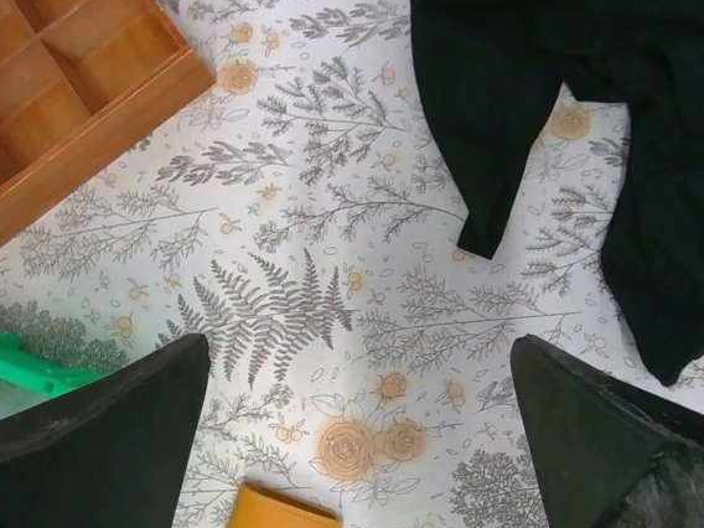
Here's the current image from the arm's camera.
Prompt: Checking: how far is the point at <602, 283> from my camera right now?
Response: 37.7 centimeters

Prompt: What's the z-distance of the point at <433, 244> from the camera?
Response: 39.6 centimeters

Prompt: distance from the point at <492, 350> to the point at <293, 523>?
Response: 18.4 centimeters

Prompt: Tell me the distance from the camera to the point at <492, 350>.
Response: 38.0 centimeters

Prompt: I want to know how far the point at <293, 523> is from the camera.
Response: 36.2 centimeters

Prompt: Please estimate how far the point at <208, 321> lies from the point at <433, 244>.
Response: 17.8 centimeters

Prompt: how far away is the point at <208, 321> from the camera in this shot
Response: 40.8 centimeters

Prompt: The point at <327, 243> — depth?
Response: 40.6 centimeters

